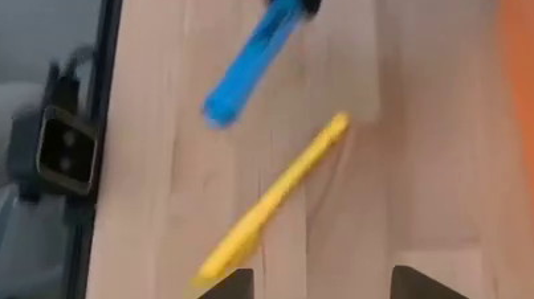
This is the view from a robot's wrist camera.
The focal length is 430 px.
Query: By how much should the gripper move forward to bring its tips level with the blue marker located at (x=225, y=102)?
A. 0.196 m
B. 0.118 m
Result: B
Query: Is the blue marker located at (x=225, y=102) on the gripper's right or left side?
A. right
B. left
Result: B
